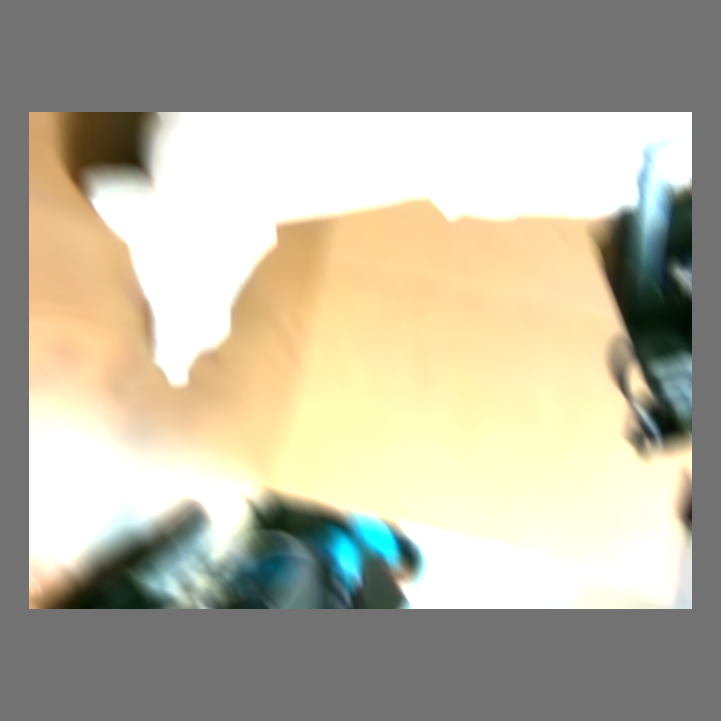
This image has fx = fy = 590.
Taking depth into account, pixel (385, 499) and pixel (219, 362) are 18in apart.
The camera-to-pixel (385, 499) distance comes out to 39in.
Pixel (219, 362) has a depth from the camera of 26in.
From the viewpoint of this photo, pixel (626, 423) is 36in away.
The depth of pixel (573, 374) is 36in.
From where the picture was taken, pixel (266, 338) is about 31in away.
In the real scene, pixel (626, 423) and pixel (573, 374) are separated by 4in, point to point.
